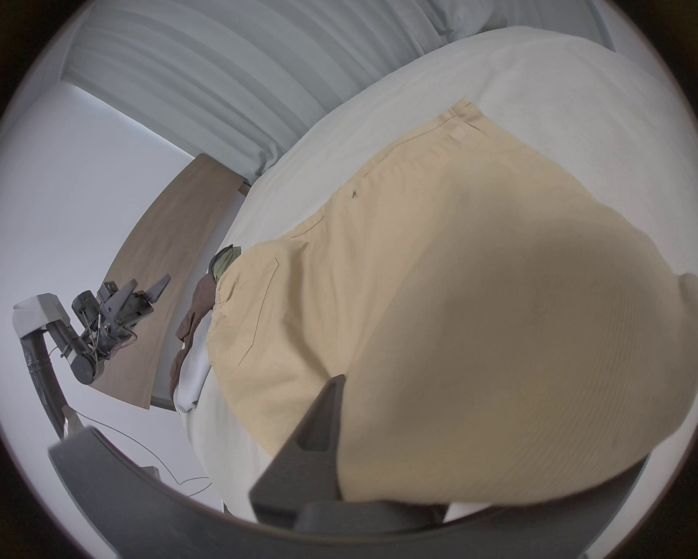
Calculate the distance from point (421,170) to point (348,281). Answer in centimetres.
Approximately 12.5 centimeters
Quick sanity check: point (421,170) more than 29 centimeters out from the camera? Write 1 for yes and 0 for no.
0
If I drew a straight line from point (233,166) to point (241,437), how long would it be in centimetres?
Approximately 145.8 centimeters
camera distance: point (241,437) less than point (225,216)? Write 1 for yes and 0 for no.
1
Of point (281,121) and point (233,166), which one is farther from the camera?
Point (233,166)
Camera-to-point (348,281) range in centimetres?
Approximately 15.7 centimeters
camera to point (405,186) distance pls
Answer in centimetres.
Approximately 16.0 centimeters
